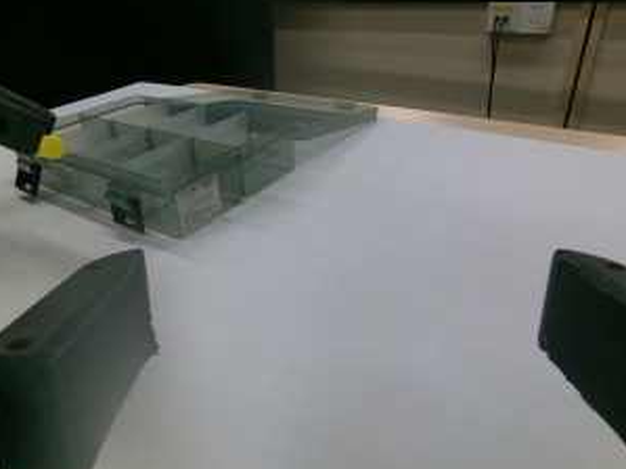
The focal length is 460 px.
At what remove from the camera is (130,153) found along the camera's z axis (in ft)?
1.12

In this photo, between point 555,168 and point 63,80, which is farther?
point 63,80

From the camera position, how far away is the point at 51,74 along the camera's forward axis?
84.7 centimetres

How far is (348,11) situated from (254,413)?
161.7 centimetres

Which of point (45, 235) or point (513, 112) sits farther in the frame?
point (513, 112)

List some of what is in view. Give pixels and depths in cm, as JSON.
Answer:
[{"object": "box", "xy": [174, 155], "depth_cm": 31.6}]

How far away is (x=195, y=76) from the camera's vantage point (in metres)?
1.15

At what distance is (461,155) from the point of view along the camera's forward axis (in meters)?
0.37

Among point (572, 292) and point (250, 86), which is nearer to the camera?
point (572, 292)

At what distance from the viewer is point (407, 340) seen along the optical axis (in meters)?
0.20

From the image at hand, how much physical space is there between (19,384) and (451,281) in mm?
206

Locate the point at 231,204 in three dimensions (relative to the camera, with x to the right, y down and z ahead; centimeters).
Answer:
(-5.6, -2.1, 31.1)

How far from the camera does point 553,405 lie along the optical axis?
16.8 centimetres

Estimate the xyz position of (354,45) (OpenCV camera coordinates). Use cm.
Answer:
(14.5, -66.4, 160.1)

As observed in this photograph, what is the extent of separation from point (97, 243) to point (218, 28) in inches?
41.22

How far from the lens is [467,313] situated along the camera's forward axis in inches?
8.40

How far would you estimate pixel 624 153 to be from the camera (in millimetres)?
352

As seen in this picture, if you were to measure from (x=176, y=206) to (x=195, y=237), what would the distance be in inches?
1.05
